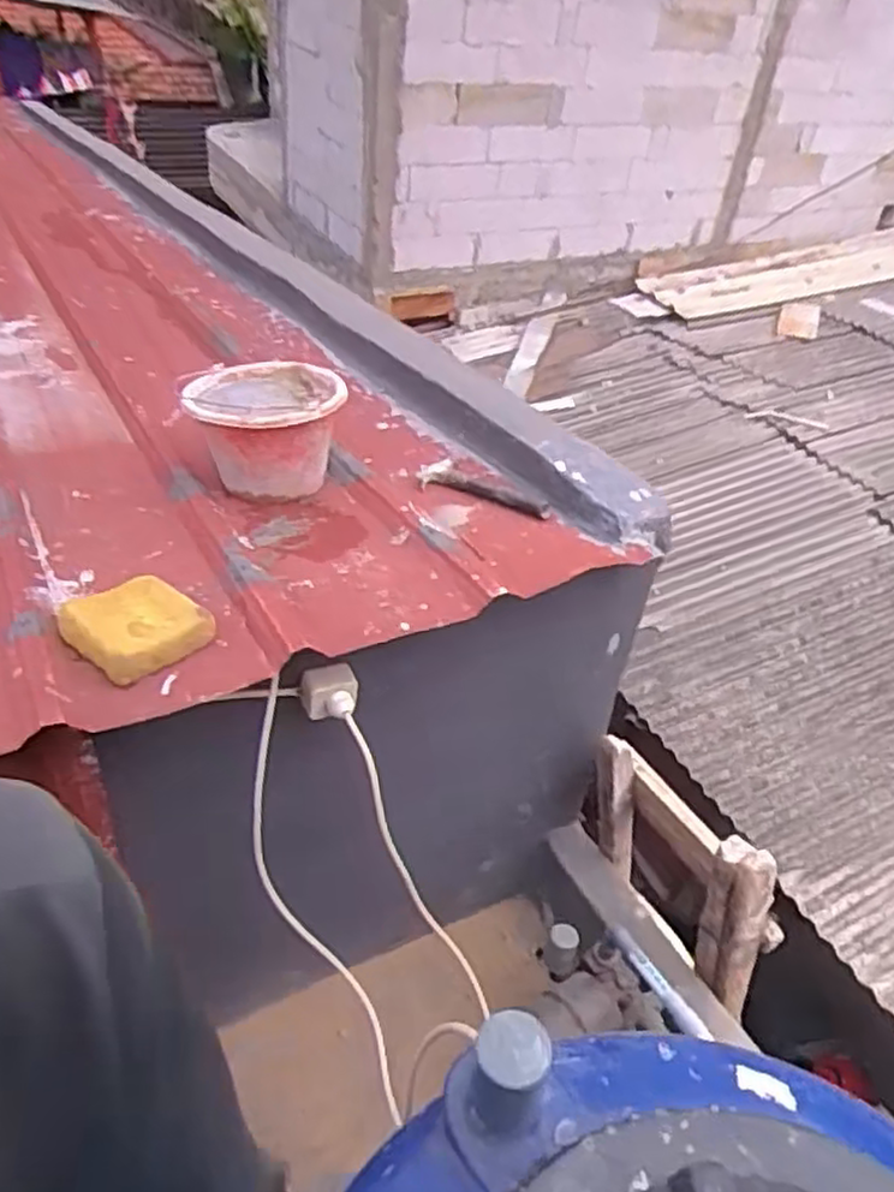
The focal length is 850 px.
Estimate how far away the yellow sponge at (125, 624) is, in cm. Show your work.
Edge pixels: (76, 653), (191, 599)
Physical size ≈ 14.9 cm
Apparent size = sqrt((191 - 76)^2 + (653 - 599)^2) = 127 px
Distance from the camera = focal length * physical size / apparent size = 850 * 14.9 / 127 = 99.7 cm
